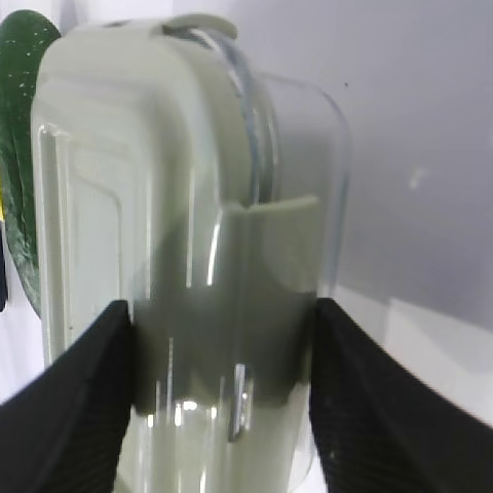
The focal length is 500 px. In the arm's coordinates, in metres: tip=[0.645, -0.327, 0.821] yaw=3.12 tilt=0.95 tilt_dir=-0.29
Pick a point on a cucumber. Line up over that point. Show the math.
Cucumber: pixel (23, 38)
Where the gripper would land: (220, 334)
Error right in the image ≈ -0.185 m
Error up in the image ≈ 0.090 m
Image right, in the arm's axes = (cos(yaw), sin(yaw)) = (cos(3.12), sin(3.12)) = (-1.000, 0.022)
Image up, in the arm's axes = (-sin(yaw), cos(yaw)) = (-0.022, -1.000)
Move = error right · image right + error up · image up = -0.185 · (-1.000, 0.022) + 0.090 · (-0.022, -1.000) = (0.183, -0.094) m
New position = tip + move = (0.645, -0.327) + (0.183, -0.094) = (0.828, -0.421) m
Distance to move = √(0.183² + (-0.094)²) = 0.206 m
Lined up already (within 0.02 m)? 0.206 ≥ 0.02, so no
